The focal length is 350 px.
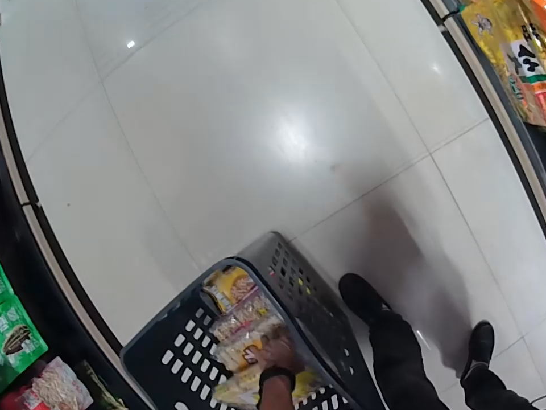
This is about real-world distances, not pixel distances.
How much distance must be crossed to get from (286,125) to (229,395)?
739mm

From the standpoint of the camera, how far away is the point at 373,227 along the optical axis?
3.311 feet

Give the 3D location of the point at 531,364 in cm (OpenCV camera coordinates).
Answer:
(100.4, 69.2, 103.6)

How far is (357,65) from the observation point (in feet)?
3.136

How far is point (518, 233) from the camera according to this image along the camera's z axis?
0.947 m

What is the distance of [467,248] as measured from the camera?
97.9cm

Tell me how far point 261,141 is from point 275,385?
2.307 feet

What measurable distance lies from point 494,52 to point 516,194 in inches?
19.23

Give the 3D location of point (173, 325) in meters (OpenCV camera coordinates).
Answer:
(-0.266, 0.295, 0.829)

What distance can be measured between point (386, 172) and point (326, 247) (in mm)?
284

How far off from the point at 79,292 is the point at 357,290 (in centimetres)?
94.3

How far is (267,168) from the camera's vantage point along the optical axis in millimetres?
1039

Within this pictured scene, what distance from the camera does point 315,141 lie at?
3.249 feet

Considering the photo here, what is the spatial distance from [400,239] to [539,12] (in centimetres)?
74.0

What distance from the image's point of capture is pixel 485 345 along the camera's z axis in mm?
974

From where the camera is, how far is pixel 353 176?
0.984m

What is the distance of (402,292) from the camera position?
1020mm

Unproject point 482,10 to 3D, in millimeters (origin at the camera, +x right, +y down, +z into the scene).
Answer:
(473, -483, 639)
